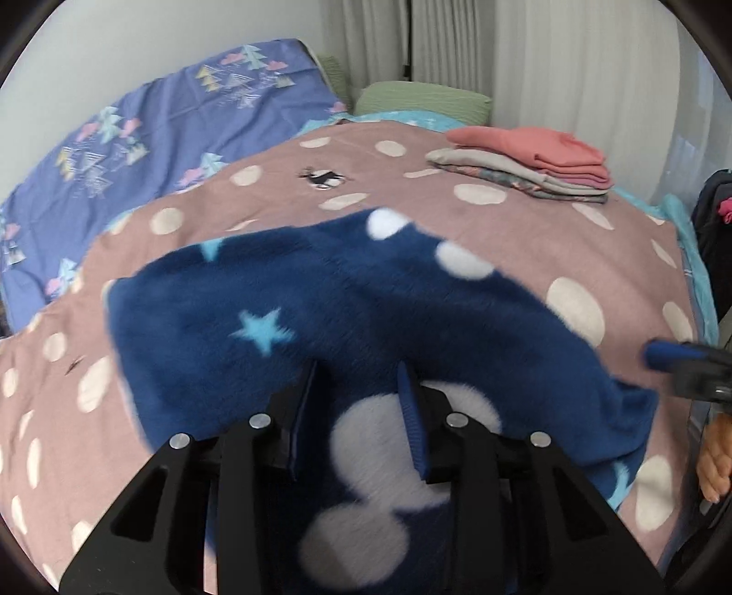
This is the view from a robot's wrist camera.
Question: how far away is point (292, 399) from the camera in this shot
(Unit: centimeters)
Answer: 8.4 cm

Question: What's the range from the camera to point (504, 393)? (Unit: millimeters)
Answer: 93 mm

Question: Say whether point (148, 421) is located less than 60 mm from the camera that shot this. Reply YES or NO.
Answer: NO

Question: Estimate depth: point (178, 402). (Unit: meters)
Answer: 0.090 m

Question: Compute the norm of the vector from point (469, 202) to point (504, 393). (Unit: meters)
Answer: 0.271 m

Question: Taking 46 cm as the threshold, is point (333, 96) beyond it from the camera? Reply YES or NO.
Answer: YES

